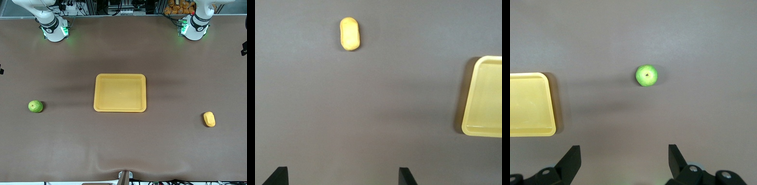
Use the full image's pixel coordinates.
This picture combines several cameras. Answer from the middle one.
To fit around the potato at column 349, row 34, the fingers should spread 6 centimetres.
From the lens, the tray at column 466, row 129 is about 63 centimetres away.
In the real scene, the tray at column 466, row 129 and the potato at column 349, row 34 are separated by 49 centimetres, point to point.
